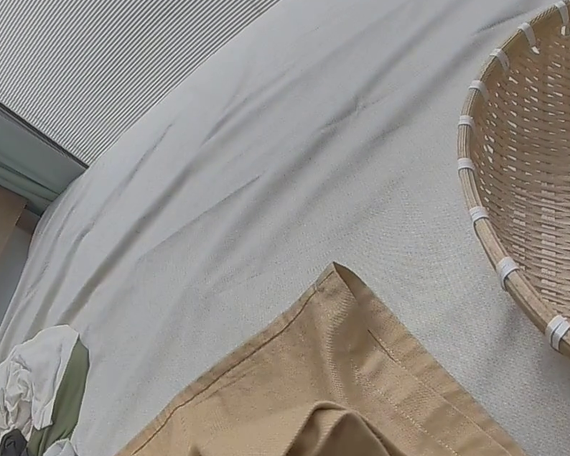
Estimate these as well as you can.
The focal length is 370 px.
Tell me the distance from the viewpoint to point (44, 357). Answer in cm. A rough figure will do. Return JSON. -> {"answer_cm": 48}
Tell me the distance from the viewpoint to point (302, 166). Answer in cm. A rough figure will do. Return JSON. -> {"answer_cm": 41}
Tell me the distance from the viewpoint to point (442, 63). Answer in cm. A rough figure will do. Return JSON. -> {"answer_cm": 37}
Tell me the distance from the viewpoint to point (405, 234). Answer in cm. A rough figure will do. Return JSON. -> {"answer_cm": 29}
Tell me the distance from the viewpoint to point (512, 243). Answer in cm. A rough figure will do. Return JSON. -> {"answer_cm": 20}
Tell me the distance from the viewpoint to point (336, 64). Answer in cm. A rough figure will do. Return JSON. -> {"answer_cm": 50}
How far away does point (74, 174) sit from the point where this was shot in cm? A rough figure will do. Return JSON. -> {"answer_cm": 120}
